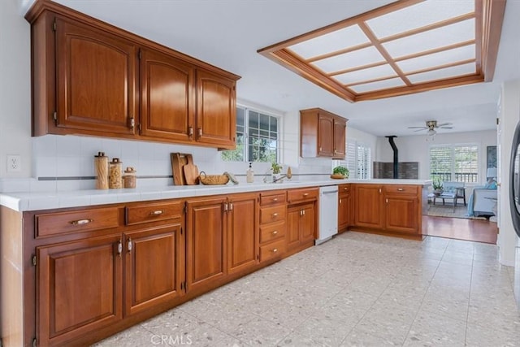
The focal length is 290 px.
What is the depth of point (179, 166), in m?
2.834
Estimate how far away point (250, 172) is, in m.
3.590
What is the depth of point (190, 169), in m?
2.939
